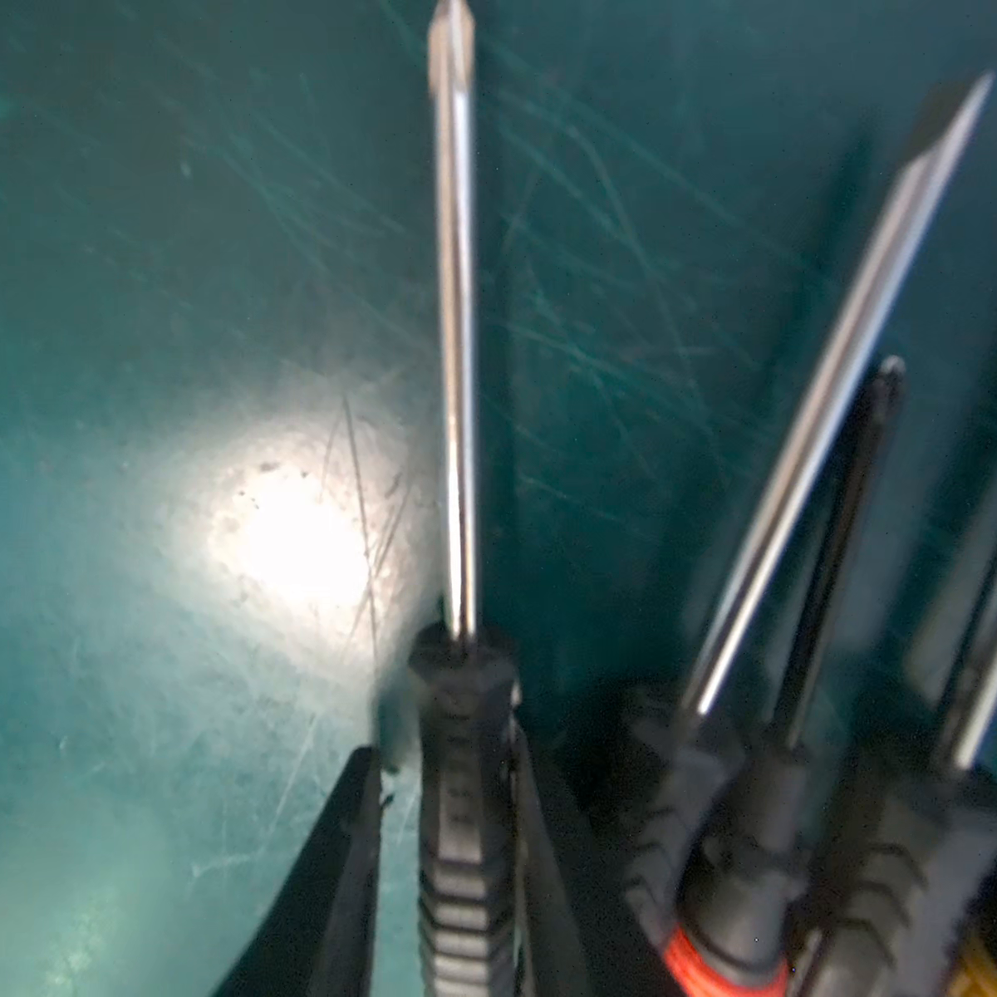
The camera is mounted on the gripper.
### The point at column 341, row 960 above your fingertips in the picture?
No.

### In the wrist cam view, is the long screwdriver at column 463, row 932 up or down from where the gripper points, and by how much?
Roughly 0.5cm down.

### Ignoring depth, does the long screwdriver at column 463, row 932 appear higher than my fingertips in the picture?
No.

